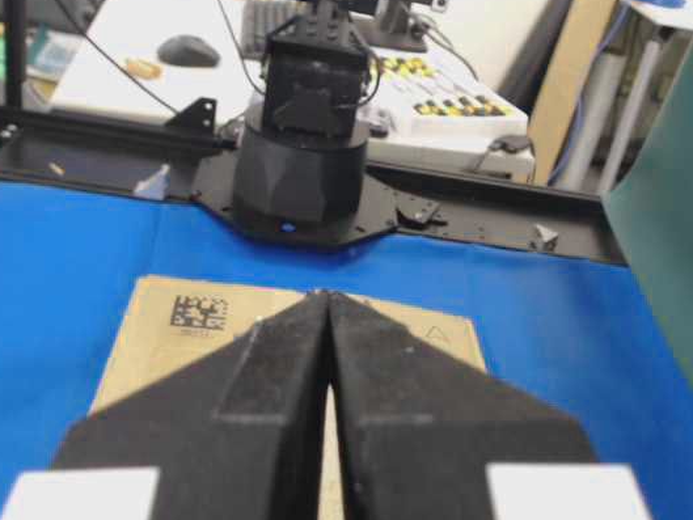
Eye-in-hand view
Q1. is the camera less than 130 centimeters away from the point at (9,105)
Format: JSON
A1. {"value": true}

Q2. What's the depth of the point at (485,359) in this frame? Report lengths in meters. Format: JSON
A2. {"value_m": 0.683}

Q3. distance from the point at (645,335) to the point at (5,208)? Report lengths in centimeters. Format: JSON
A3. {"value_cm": 58.3}

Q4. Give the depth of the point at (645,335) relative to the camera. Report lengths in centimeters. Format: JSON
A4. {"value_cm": 75.9}

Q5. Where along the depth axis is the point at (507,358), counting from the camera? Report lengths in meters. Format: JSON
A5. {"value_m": 0.690}

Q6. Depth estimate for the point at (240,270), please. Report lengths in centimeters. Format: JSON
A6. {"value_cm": 73.7}

